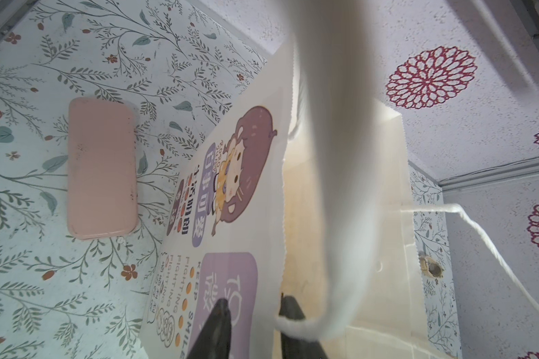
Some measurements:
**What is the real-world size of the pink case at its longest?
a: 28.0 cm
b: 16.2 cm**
b: 16.2 cm

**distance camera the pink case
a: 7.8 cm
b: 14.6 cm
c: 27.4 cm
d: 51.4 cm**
c: 27.4 cm

